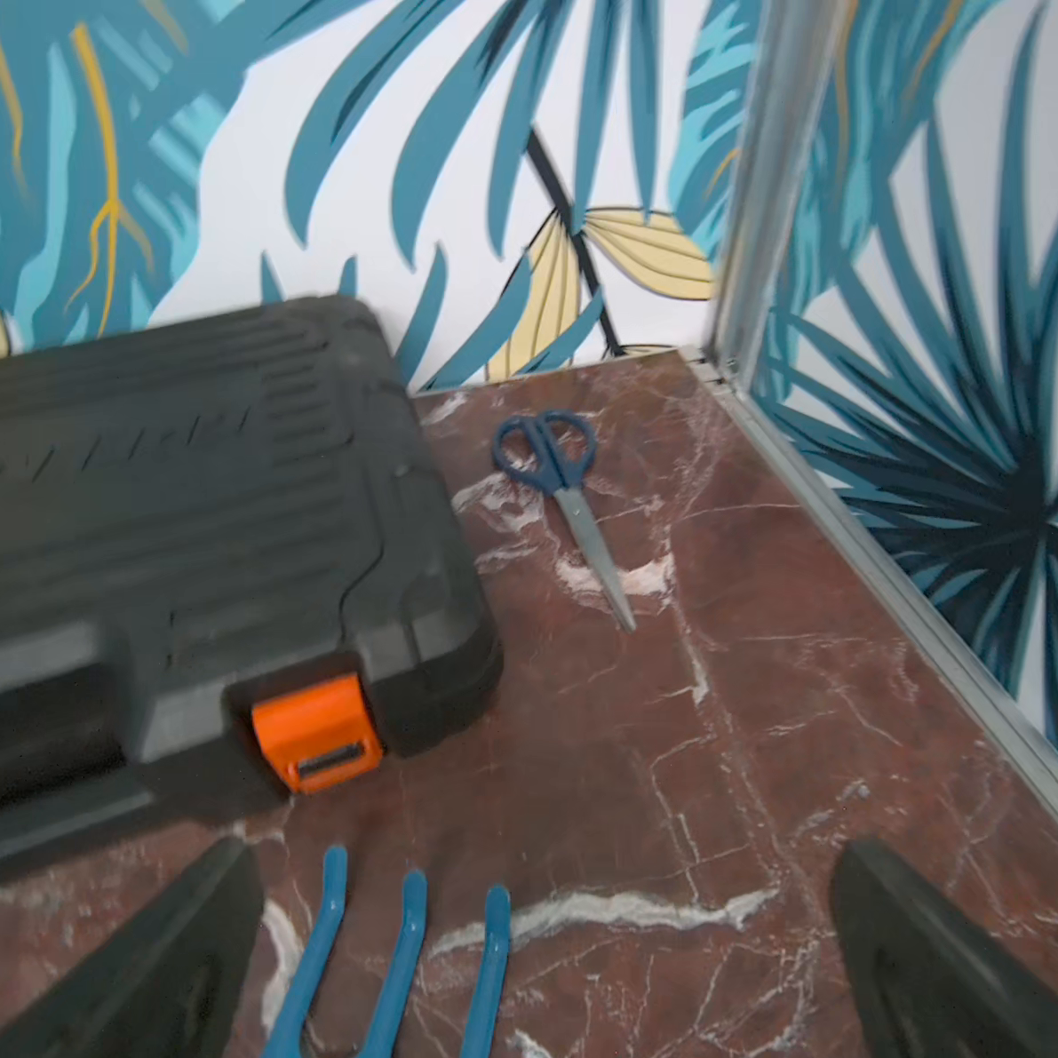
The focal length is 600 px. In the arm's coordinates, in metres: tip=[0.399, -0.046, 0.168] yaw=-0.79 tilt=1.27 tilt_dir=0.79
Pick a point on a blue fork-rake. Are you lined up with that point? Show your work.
Blue fork-rake: at (408, 960)
Where the gripper would land if lowered vertically: (554, 1043)
Offset right in the image ≈ -0.052 m
Offset up in the image ≈ 0.021 m
Image right, in the arm's axes = (cos(yaw), sin(yaw)) = (cos(-0.79), sin(-0.79)) = (0.704, -0.710)
Image up, in the arm's axes = (-sin(yaw), cos(yaw)) = (0.710, 0.704)
Move = offset right × image right + offset up × image up = -0.052 × (0.704, -0.710) + 0.021 × (0.710, 0.704) = (-0.022, 0.052) m
Goal = tip + move = (0.399, -0.046) + (-0.022, 0.052) = (0.377, 0.006) m
Distance to move = √((-0.022)² + 0.052²) = 0.056 m
Lined up (within 0.02 m)? 0.056 ≥ 0.02, so no
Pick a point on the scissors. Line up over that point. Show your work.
Scissors: at (572, 489)
Where the gripper would land if lowered vertically: (554, 1043)
Offset right in the image ≈ 0.012 m
Offset up in the image ≈ 0.245 m
Image right, in the arm's axes = (cos(yaw), sin(yaw)) = (cos(-0.79), sin(-0.79)) = (0.704, -0.710)
Image up, in the arm's axes = (-sin(yaw), cos(yaw)) = (0.710, 0.704)
Move = offset right × image right + offset up × image up = 0.012 × (0.704, -0.710) + 0.245 × (0.710, 0.704) = (0.182, 0.164) m
Goal = tip + move = (0.399, -0.046) + (0.182, 0.164) = (0.581, 0.118) m
Distance to move = √(0.182² + 0.164²) = 0.245 m
Already lined up (within 0.02 m)? 0.245 ≥ 0.02, so no
